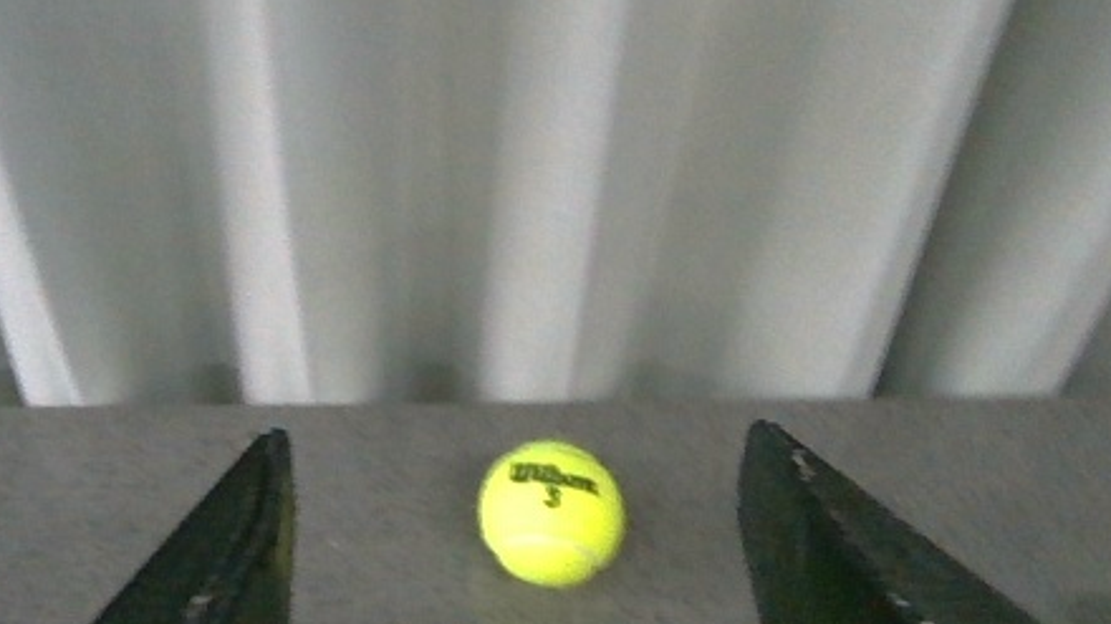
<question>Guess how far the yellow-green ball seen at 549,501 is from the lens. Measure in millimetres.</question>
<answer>474</answer>
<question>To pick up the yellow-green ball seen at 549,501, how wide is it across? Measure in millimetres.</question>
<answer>69</answer>
